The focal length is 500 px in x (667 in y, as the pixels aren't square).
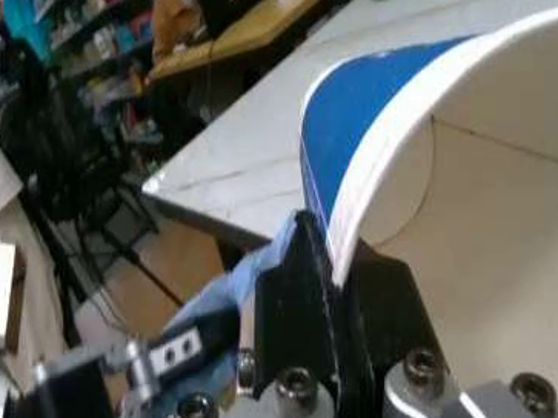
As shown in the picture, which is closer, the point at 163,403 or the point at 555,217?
the point at 555,217

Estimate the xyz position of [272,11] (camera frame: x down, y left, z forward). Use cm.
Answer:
(-52.3, 2.2, 180.1)

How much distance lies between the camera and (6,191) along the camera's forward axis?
4.179 feet

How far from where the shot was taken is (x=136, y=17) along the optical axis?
3.136m

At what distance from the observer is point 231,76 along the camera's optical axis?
6.363ft

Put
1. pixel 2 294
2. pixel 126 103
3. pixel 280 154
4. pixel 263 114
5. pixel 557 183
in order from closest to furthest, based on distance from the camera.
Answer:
pixel 557 183, pixel 2 294, pixel 280 154, pixel 263 114, pixel 126 103

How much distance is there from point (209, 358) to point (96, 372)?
0.060 m

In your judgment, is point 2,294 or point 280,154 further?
point 280,154

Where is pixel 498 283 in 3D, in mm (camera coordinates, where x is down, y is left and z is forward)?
(19, -74, 169)

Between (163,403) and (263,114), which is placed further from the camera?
(263,114)

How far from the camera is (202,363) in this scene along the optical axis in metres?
0.265

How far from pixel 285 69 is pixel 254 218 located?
0.484 metres

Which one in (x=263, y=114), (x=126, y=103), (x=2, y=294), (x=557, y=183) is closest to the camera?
(x=557, y=183)

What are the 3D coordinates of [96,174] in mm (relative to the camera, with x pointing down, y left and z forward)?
(-169, 1214, 3297)

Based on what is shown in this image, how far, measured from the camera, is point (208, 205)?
0.728m

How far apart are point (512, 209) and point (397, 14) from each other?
0.805 m

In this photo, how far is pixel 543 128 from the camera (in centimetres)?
15.4

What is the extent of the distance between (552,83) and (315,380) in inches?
3.95

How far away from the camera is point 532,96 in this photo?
150mm

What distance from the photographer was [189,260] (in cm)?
255.6

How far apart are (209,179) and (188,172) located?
3.77 inches

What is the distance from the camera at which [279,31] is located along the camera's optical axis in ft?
5.294

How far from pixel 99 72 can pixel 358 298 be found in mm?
3878
